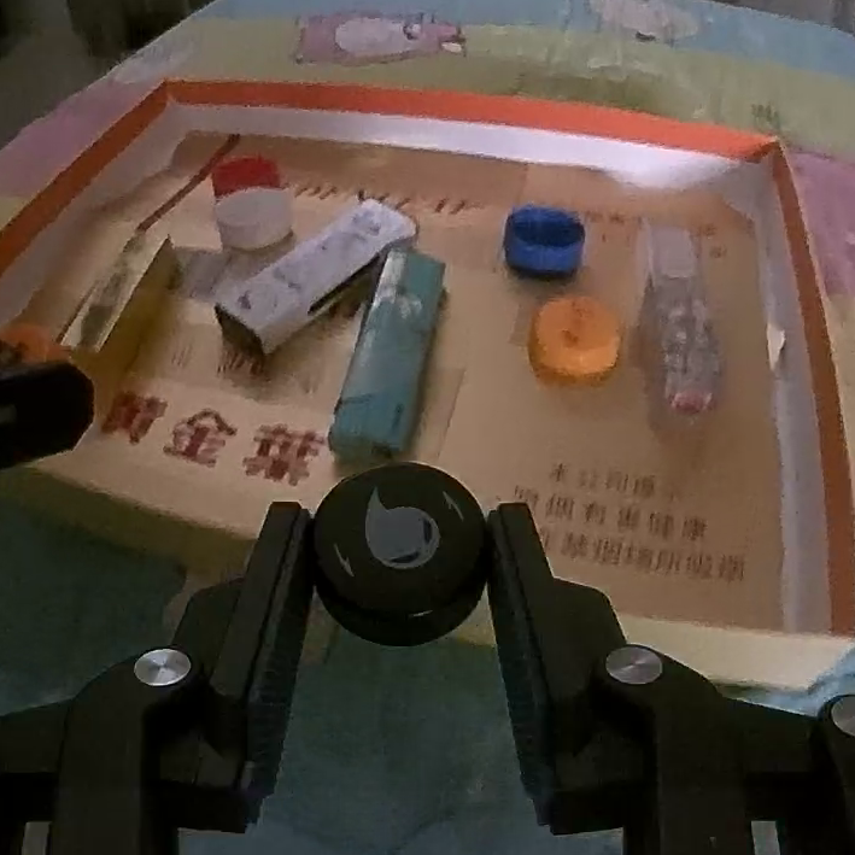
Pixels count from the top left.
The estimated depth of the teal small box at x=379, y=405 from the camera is 21.3 centimeters.
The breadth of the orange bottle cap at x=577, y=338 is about 2.9 centimeters.
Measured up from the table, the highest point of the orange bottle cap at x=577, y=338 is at 1.6 centimeters.
